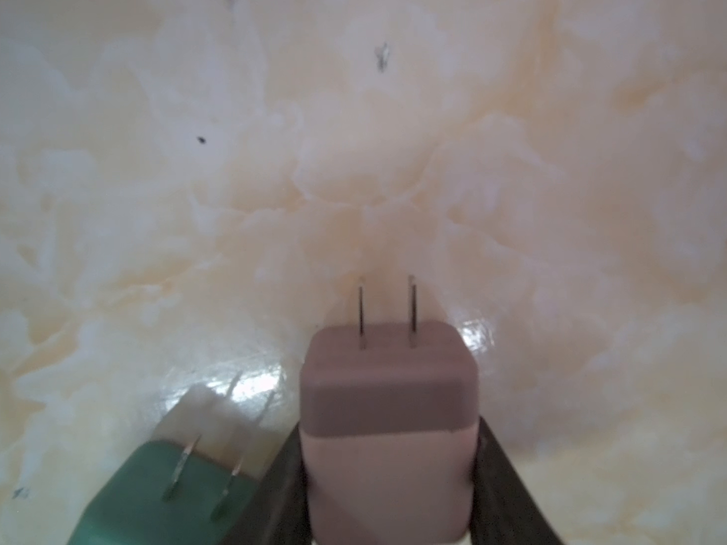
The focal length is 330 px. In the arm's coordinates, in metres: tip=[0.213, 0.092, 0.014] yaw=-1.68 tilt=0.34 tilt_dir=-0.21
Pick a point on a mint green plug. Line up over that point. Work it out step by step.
Mint green plug: at (155, 495)
Spot straight below the gripper: (388, 439)
Offset right in the image ≈ -0.060 m
Offset up in the image ≈ -0.007 m
Image right, in the arm's axes = (cos(yaw), sin(yaw)) = (cos(-1.68), sin(-1.68)) = (-0.109, -0.994)
Image up, in the arm's axes = (-sin(yaw), cos(yaw)) = (0.994, -0.109)
Move = offset right × image right + offset up × image up = -0.060 × (-0.109, -0.994) + (-0.007) × (0.994, -0.109) = (0.000, 0.060) m
Target = tip + move = (0.213, 0.092) + (0.000, 0.060) = (0.213, 0.152) m
Distance to move = √(0.000² + 0.060²) = 0.060 m
Lined up already (within 0.02 m)? 0.060 ≥ 0.02, so no
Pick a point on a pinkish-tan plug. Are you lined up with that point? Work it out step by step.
Pinkish-tan plug: at (387, 388)
Spot straight below the gripper: (388, 439)
Offset right in the image ≈ -0.001 m
Offset up in the image ≈ 0.026 m
Image right, in the arm's axes = (cos(yaw), sin(yaw)) = (cos(-1.68), sin(-1.68)) = (-0.109, -0.994)
Image up, in the arm's axes = (-sin(yaw), cos(yaw)) = (0.994, -0.109)
Move = offset right × image right + offset up × image up = -0.001 × (-0.109, -0.994) + 0.026 × (0.994, -0.109) = (0.026, -0.002) m
Target = tip + move = (0.213, 0.092) + (0.026, -0.002) = (0.239, 0.090) m
Distance to move = √(0.026² + (-0.002)²) = 0.026 m
Lined up (within 0.02 m)? 0.026 ≥ 0.02, so no
